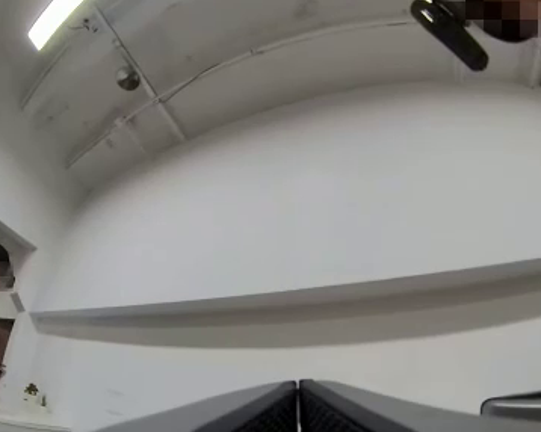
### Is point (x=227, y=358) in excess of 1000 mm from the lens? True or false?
false

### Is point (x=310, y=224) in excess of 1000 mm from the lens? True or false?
false

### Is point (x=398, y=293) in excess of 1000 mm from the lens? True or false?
false

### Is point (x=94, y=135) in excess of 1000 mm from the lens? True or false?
true

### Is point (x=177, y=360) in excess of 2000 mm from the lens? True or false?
false

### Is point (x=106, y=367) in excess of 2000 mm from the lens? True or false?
false

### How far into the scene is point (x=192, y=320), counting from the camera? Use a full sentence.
The estimated depth of point (x=192, y=320) from the camera is 919 mm.

